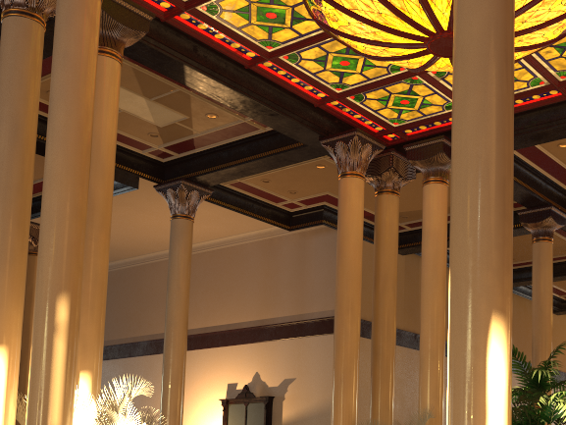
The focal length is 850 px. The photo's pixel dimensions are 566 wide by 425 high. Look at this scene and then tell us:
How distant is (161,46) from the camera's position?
1014 cm

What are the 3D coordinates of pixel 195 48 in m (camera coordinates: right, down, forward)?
(-0.96, -1.79, 10.46)

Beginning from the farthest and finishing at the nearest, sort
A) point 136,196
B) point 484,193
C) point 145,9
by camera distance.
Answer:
point 136,196 > point 145,9 > point 484,193

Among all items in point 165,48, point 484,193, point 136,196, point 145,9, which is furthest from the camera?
point 136,196

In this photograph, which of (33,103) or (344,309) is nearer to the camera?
(33,103)

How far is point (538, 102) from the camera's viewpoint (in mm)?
11206

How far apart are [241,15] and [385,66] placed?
1.86 meters

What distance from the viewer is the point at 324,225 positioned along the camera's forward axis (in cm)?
1593

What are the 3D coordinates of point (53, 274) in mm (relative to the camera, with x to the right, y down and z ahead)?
(-1803, 518, 7205)

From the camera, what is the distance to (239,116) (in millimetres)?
12367

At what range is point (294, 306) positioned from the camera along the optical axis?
1682 centimetres

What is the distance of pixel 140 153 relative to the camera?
45.7 feet

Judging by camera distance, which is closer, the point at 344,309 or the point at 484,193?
the point at 484,193

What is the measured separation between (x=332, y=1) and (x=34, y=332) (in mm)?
4212

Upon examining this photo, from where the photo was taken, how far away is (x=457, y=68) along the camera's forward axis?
492 cm

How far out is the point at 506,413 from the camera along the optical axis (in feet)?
14.0

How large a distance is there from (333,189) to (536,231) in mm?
3555

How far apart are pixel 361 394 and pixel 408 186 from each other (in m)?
4.08

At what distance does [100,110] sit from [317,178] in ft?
19.9

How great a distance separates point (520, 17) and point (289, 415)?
32.2ft

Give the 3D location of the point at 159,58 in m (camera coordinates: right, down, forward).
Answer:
(-1.34, -1.64, 10.29)

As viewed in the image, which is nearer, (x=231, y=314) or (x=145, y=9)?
(x=145, y=9)

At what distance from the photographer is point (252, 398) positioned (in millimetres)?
16791
